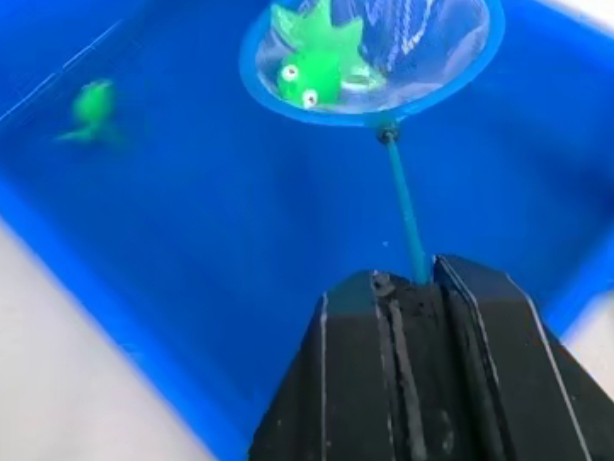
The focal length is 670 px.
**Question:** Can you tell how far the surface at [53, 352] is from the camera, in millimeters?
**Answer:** 302 millimeters

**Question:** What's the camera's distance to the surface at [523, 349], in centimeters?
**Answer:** 6.4 centimeters

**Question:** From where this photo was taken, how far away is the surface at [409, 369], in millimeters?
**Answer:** 68 millimeters

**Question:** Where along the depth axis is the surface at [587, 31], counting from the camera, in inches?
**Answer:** 8.9 inches

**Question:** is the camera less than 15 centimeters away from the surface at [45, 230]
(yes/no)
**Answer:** No

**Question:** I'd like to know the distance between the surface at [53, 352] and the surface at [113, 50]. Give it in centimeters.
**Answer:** 15.7 centimeters

